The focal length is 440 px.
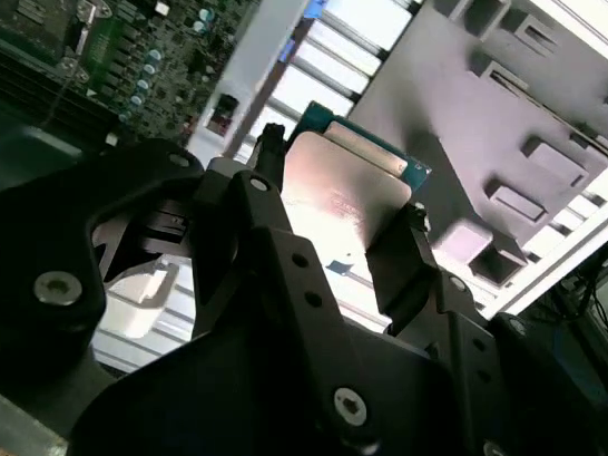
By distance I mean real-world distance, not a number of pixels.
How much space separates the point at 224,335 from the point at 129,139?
333 mm

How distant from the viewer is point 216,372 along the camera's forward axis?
2.66 inches

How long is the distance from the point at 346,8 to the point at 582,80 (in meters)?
0.194

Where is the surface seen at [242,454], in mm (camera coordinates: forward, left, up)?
(59, 8, -30)

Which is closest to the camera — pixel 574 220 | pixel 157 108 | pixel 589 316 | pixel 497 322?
pixel 497 322

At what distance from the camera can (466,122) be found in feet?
1.201

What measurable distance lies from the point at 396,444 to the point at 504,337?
0.053m

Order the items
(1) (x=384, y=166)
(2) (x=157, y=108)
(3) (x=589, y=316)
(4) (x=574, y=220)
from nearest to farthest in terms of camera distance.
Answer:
(1) (x=384, y=166)
(2) (x=157, y=108)
(4) (x=574, y=220)
(3) (x=589, y=316)

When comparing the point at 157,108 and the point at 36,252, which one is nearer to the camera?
the point at 36,252

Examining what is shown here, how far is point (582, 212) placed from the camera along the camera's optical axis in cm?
41.8

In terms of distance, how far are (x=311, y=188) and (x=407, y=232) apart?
1.30 inches

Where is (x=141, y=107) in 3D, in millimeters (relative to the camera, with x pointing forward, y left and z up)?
(355, 132, 98)

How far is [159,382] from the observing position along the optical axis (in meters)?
0.062

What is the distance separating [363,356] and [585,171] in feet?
1.241

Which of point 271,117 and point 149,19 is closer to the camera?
point 149,19

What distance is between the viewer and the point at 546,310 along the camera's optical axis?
124.5 centimetres

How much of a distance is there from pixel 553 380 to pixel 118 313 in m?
0.250

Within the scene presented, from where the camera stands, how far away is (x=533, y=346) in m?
0.104

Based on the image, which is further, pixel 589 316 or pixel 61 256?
pixel 589 316

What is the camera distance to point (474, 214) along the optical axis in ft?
0.878

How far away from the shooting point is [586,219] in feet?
1.389

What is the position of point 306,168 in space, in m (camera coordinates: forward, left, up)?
(0.137, -0.001, 0.018)

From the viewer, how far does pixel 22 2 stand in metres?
0.314
